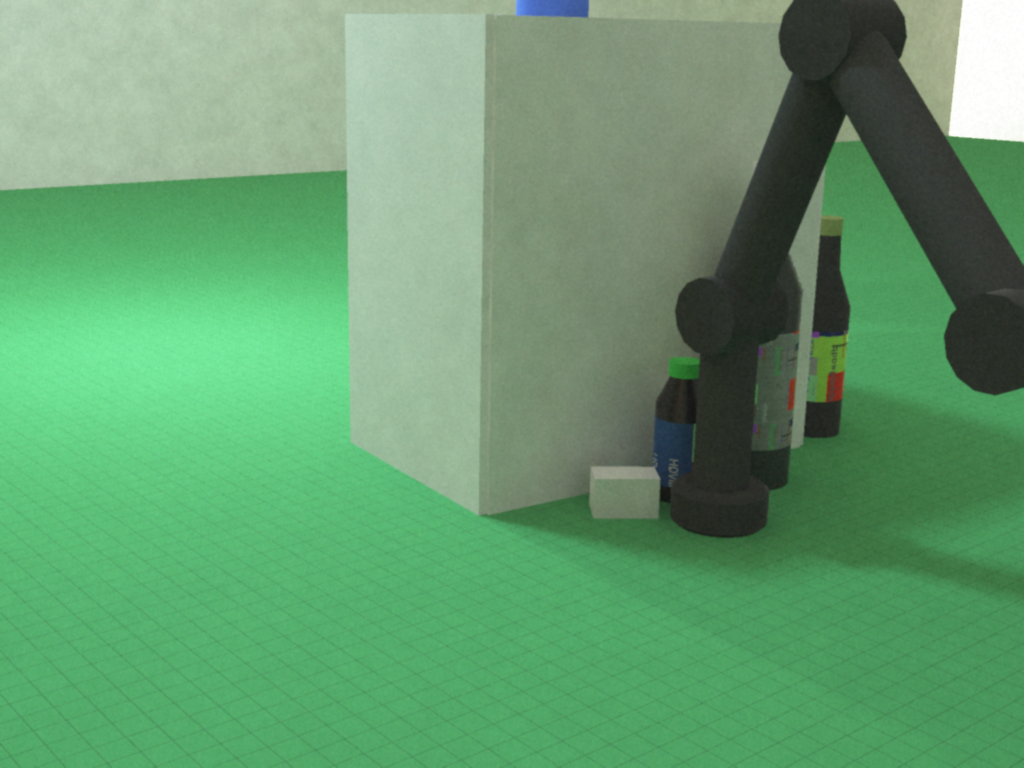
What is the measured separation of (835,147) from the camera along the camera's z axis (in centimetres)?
516.3

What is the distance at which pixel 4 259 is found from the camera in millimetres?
2332

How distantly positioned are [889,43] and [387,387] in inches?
21.95

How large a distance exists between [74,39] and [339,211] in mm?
919

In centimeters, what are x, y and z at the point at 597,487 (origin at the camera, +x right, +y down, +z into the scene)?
(7.4, 9.0, 113.2)

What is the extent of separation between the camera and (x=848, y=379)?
5.329ft

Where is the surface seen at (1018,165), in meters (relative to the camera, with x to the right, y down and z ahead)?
(1.775, -0.766, 4.554)

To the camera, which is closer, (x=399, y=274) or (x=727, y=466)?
(x=727, y=466)

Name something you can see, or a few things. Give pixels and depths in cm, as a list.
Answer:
- block (624,492): 113.4 cm

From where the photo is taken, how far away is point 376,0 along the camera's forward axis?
3.89m

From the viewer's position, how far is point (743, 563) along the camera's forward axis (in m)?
1.05

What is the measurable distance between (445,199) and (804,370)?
17.25 inches

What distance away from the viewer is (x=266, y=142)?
3.75m

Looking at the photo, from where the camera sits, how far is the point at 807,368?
133.5cm

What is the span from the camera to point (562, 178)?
1.10 metres

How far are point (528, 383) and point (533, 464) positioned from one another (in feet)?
0.25

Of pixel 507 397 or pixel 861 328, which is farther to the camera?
pixel 861 328

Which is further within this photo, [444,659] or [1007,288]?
[444,659]
